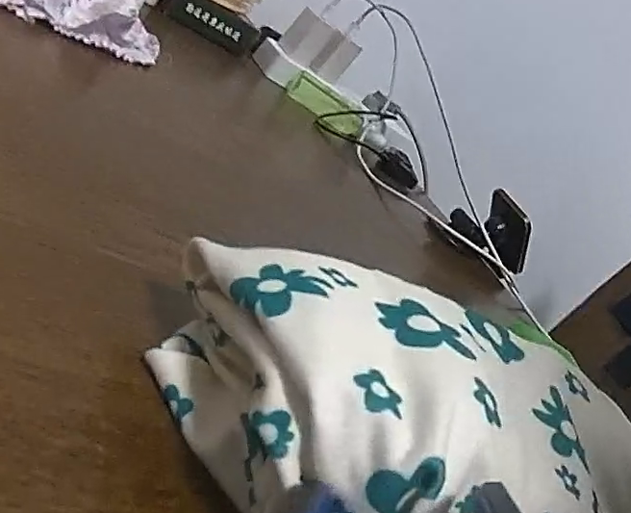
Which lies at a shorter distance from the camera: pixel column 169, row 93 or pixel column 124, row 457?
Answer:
pixel column 124, row 457
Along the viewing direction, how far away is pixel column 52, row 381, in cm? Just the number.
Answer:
20.0
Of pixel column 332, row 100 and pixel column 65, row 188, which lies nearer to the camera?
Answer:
pixel column 65, row 188
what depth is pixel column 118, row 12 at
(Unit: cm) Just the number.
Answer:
46.7
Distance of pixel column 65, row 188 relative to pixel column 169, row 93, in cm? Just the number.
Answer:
22.0
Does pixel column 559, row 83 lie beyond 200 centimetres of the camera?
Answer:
no
